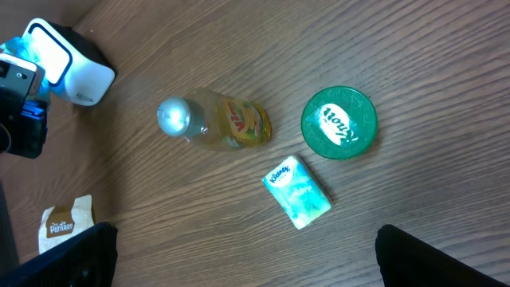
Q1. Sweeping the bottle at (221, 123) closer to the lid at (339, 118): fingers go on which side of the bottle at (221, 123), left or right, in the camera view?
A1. Left.

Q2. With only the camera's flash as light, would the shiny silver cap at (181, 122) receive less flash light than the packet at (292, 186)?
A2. No.

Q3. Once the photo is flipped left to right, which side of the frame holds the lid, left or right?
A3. Left.

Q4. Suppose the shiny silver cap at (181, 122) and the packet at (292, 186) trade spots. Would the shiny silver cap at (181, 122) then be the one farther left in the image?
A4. No.

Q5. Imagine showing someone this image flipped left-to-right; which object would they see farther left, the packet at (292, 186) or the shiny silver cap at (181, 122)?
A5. The packet.

